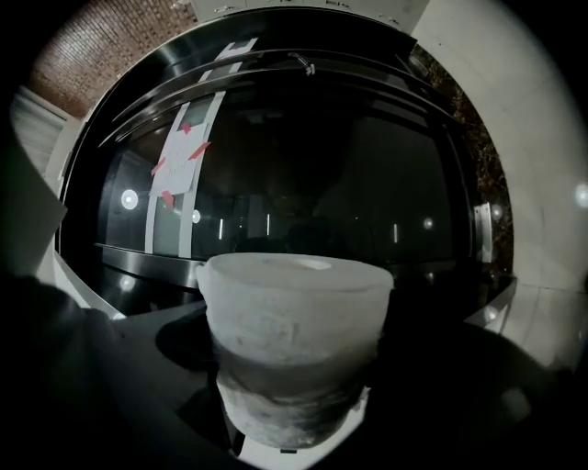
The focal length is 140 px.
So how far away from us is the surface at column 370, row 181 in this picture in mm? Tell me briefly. The surface at column 370, row 181 sits 370mm from the camera.
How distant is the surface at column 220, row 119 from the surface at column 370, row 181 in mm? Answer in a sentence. The actual distance between the surface at column 370, row 181 and the surface at column 220, row 119 is close to 581mm.
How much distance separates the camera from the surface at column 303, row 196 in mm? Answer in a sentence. In camera coordinates, the surface at column 303, row 196 has a depth of 375mm.
